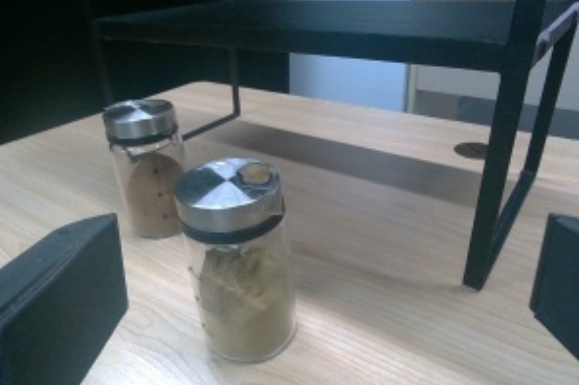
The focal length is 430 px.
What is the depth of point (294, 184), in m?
0.56
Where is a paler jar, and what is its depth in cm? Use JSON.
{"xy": [237, 258], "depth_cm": 27.7}
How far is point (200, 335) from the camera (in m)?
0.34
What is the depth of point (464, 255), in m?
0.41
